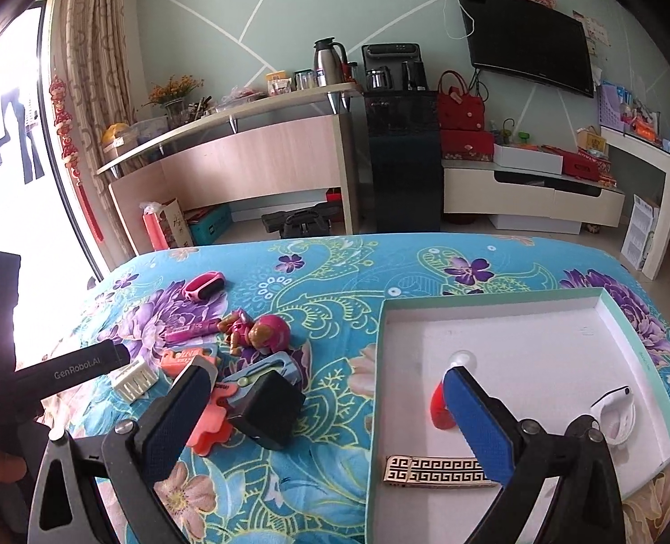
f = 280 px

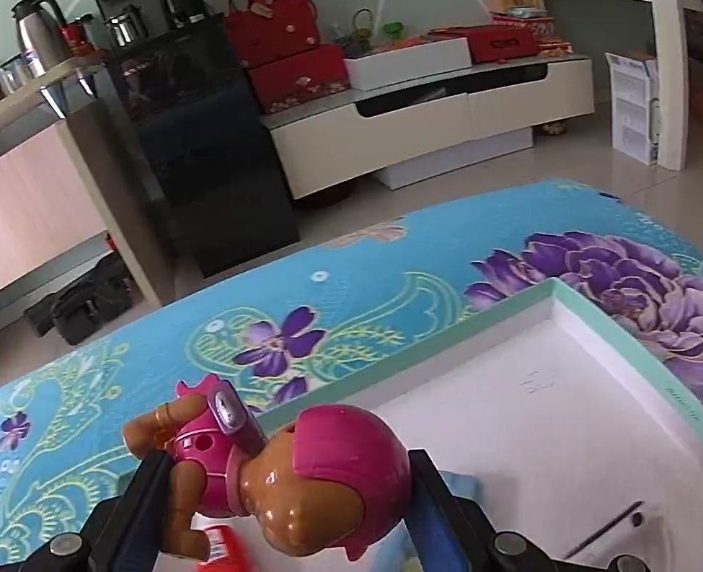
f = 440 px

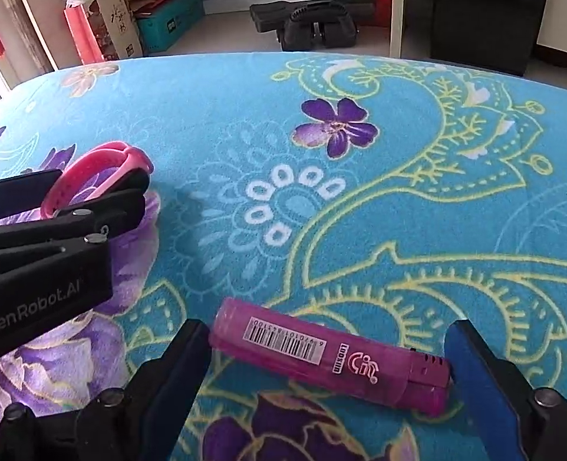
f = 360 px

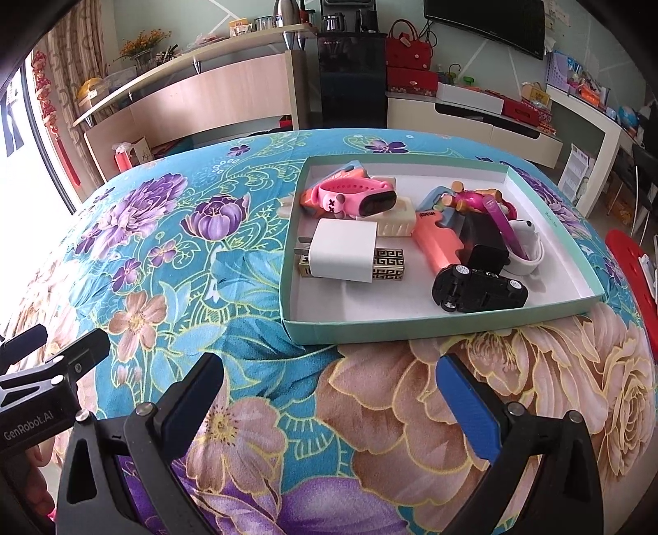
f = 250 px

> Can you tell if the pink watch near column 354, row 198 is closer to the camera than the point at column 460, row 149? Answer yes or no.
yes
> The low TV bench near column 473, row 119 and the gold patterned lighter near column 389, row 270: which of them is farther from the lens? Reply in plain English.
Of the low TV bench near column 473, row 119 and the gold patterned lighter near column 389, row 270, the one with the larger depth is the low TV bench.
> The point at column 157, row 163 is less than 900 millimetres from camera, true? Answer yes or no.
yes
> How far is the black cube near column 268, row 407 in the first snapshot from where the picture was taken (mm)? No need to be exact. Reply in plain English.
The black cube near column 268, row 407 in the first snapshot is at a depth of 179 millimetres.
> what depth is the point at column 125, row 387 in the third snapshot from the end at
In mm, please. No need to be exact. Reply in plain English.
The camera is separated from the point at column 125, row 387 in the third snapshot from the end by 303 millimetres.
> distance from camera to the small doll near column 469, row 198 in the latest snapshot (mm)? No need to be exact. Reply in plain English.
The depth of the small doll near column 469, row 198 in the latest snapshot is 196 millimetres.
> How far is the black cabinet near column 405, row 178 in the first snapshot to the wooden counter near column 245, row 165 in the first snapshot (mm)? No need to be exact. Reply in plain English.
From the black cabinet near column 405, row 178 in the first snapshot to the wooden counter near column 245, row 165 in the first snapshot it is 875 millimetres.
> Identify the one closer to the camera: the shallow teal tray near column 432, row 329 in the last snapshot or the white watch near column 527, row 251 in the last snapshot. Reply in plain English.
Between the shallow teal tray near column 432, row 329 in the last snapshot and the white watch near column 527, row 251 in the last snapshot, the one closer to the camera is the shallow teal tray.
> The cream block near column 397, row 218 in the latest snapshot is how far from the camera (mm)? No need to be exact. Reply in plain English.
Seen from the camera, the cream block near column 397, row 218 in the latest snapshot lies at a depth of 199 millimetres.
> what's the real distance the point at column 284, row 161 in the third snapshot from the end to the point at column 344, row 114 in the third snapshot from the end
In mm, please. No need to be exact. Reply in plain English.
The point at column 344, row 114 in the third snapshot from the end lies at a distance from the point at column 284, row 161 in the third snapshot from the end of about 226 millimetres.
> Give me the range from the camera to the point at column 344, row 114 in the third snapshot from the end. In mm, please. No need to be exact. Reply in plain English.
Relative to the camera, the point at column 344, row 114 in the third snapshot from the end sits at a depth of 1228 millimetres.
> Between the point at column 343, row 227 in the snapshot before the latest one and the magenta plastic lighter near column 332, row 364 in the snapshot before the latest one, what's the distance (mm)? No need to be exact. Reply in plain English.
Going straight from the point at column 343, row 227 in the snapshot before the latest one to the magenta plastic lighter near column 332, row 364 in the snapshot before the latest one covers 63 millimetres.
